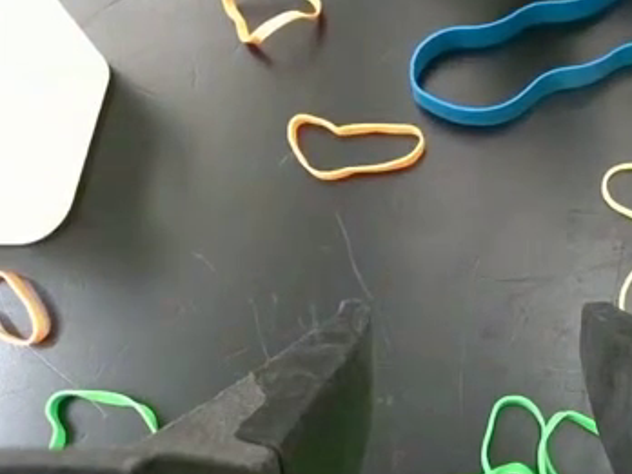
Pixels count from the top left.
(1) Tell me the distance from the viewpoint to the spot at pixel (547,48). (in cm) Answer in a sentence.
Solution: Its depth is about 29 cm.
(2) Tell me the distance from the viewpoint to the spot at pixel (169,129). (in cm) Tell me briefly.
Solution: About 35 cm from the camera.
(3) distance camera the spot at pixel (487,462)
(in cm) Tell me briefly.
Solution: About 23 cm.
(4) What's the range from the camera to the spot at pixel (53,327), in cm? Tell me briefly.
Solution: About 32 cm from the camera.
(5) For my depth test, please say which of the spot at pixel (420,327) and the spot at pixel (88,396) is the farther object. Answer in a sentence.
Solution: The spot at pixel (88,396) is farther.
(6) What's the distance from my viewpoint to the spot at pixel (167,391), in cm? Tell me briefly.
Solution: Somewhere near 29 cm.
